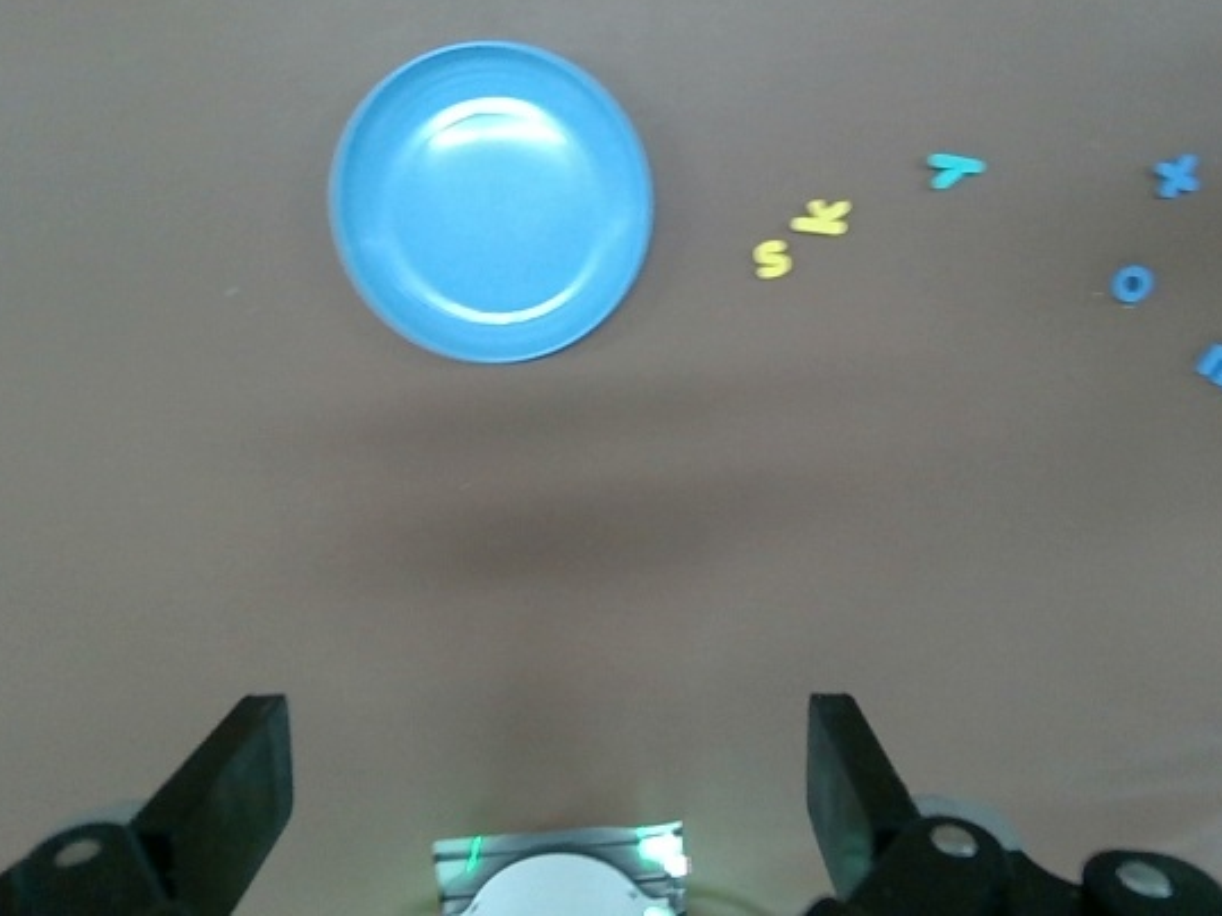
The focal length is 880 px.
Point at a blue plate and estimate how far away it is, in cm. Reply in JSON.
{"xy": [490, 202], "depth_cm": 56.6}
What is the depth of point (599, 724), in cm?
66.2
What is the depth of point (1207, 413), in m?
0.62
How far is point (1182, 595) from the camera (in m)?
0.66
